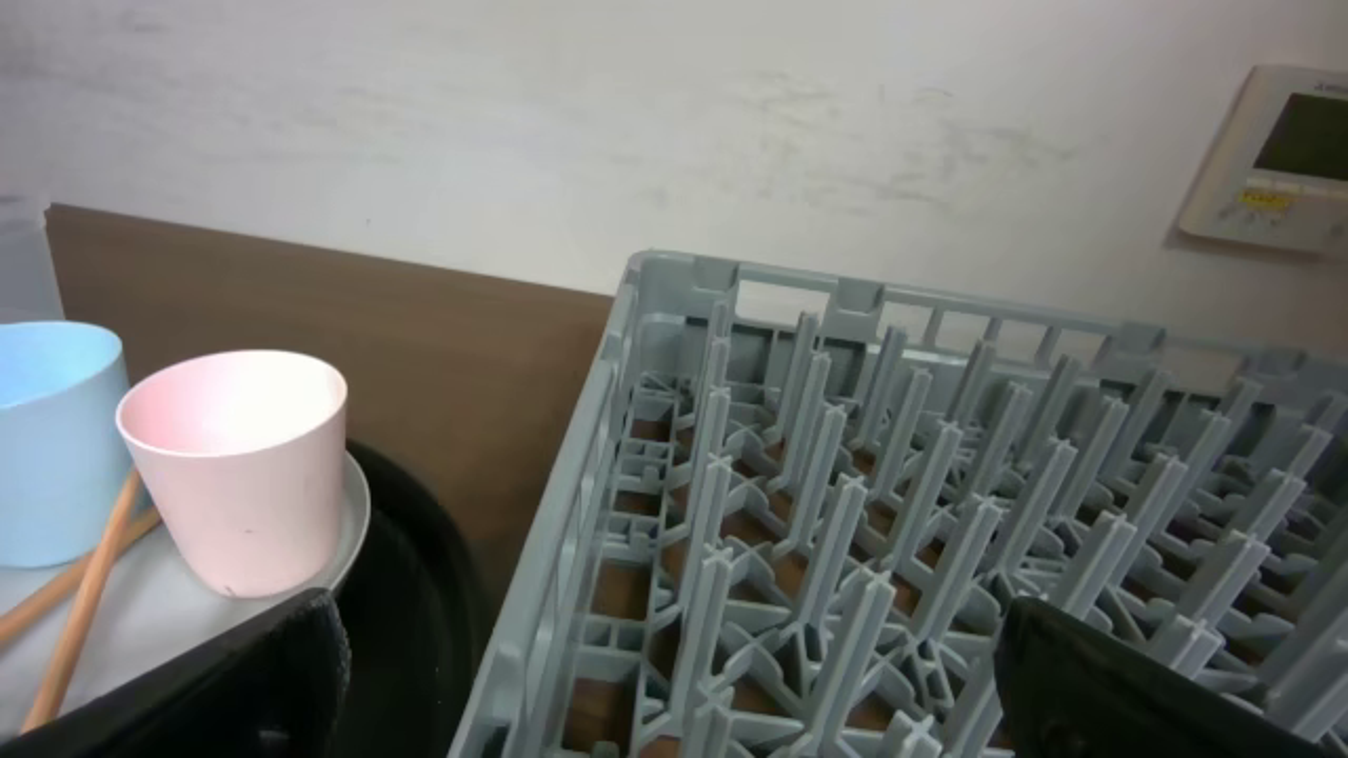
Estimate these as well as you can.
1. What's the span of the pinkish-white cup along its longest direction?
0.103 meters
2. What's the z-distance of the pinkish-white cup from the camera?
0.241 meters
